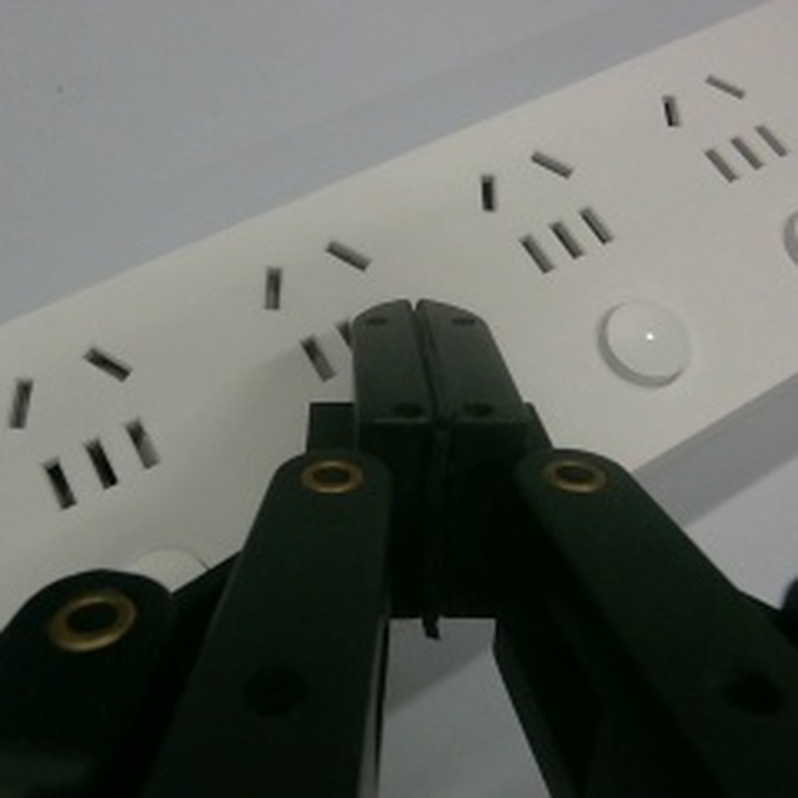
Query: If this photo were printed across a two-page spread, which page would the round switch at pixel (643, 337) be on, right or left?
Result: right
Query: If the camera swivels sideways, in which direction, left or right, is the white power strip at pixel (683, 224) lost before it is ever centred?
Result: left
